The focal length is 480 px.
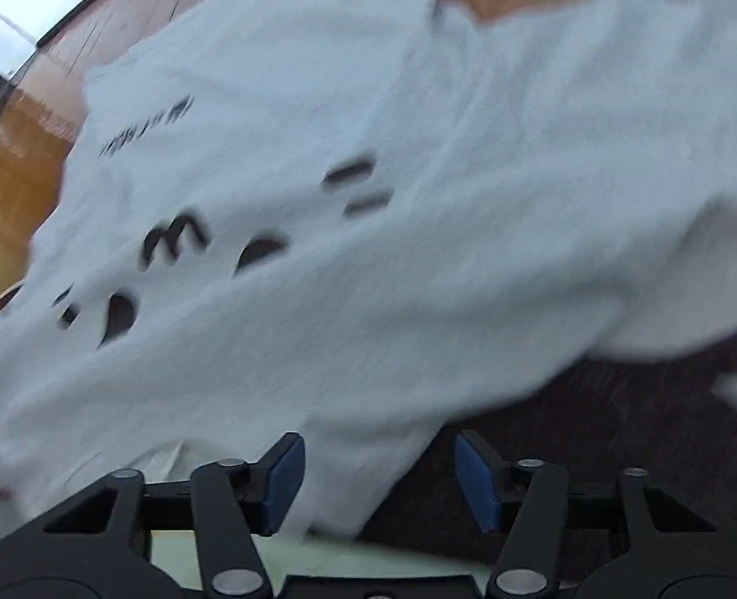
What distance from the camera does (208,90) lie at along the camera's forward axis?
406 mm

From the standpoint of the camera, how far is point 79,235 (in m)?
0.40

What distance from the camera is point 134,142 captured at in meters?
0.43

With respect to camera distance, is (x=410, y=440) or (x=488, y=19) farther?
(x=488, y=19)

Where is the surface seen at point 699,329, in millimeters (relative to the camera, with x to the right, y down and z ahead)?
(134, 10, 161)

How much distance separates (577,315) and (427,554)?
4.59 inches

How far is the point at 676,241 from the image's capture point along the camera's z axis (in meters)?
0.18

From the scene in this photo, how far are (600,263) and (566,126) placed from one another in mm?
82

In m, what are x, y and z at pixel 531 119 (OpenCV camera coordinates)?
(0.086, -0.097, 0.234)

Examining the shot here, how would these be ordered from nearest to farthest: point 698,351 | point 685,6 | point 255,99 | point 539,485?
1. point 539,485
2. point 698,351
3. point 685,6
4. point 255,99

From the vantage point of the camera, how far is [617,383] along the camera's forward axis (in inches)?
6.67

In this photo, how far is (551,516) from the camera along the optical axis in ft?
0.23

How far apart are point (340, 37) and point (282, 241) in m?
0.19

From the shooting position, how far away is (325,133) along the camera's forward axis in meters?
0.30

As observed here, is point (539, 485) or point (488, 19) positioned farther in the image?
point (488, 19)

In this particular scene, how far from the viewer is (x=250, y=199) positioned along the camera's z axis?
29.9 centimetres

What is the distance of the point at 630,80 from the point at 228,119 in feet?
0.97
